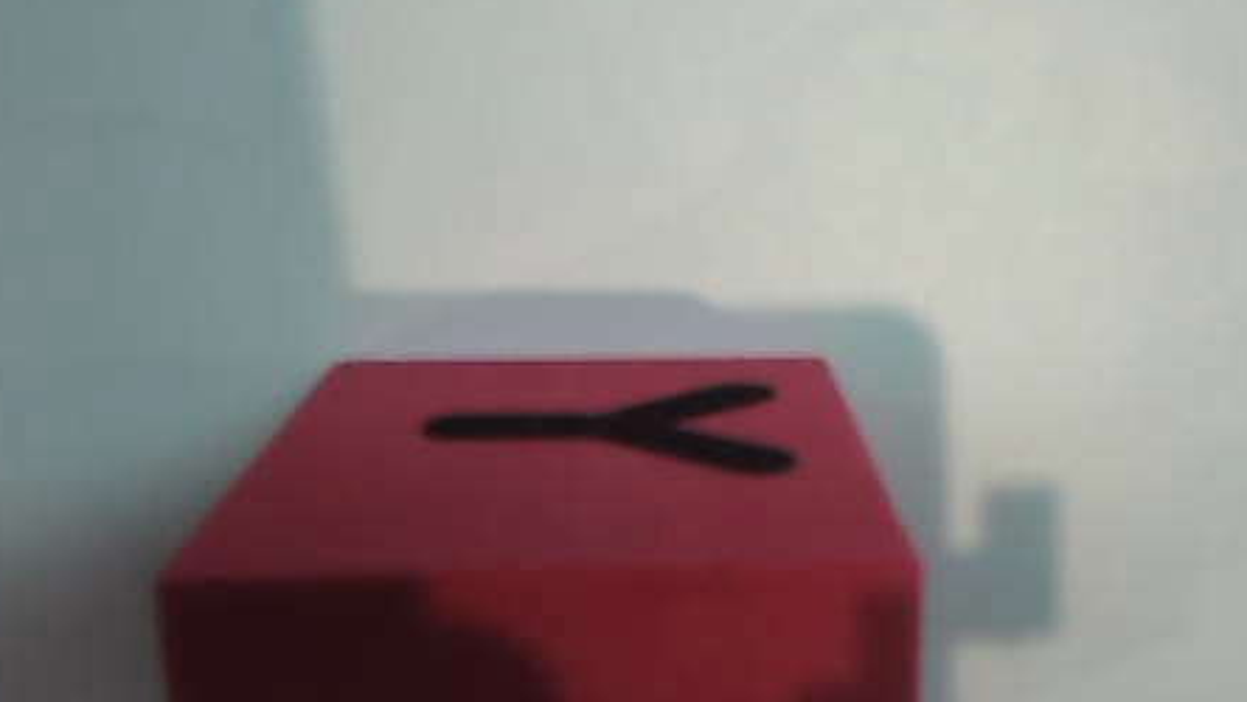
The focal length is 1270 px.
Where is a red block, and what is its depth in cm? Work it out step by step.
Pixel: (537, 638)
Edge pixels: (169, 678), (914, 678)
Size in the image = 914 - 169 = 745 px
True size: about 4.8 cm
Distance from the camera = focal length * true size / size in the image = 1270 * 4.8 / 745 = 8.2 cm
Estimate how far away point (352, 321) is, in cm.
13.0
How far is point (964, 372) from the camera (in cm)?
13.6
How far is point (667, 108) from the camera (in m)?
0.127
